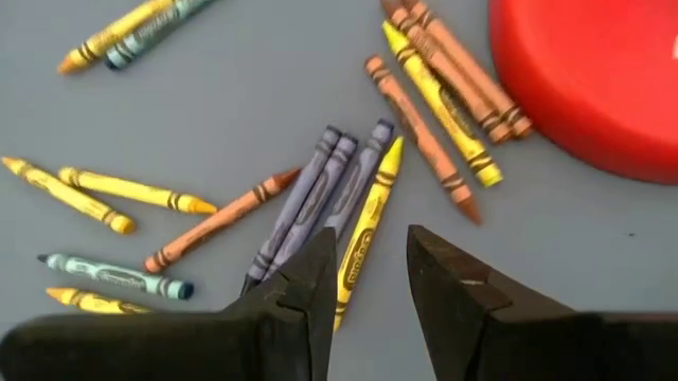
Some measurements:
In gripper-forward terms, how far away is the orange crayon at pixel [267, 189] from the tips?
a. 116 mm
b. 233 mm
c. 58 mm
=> c.
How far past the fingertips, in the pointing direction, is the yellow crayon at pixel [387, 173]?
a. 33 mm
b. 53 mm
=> b.
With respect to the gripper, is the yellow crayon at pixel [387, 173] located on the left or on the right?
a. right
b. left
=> a.
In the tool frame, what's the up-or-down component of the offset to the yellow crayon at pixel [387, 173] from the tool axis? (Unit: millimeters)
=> up: 9 mm
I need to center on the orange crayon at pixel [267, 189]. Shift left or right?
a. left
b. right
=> a.
